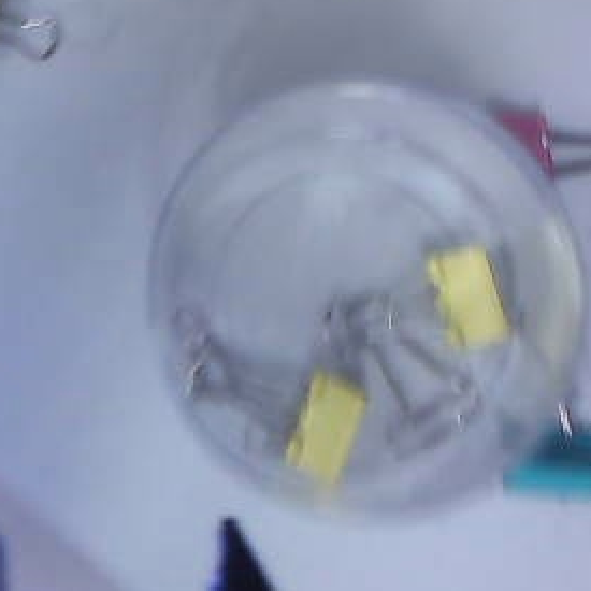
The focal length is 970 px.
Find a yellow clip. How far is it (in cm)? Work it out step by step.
Position in the image: (334, 405)
Endpoints: (310, 474), (344, 379)
Size in the image = sqrt((344 - 310)^2 + (474 - 379)^2) = 101 px
True size: about 2.8 cm
Depth = focal length * true size / size in the image = 970 * 2.8 / 101 = 26.9 cm
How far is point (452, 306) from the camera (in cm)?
27.5
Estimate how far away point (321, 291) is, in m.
0.283
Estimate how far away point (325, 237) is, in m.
0.286
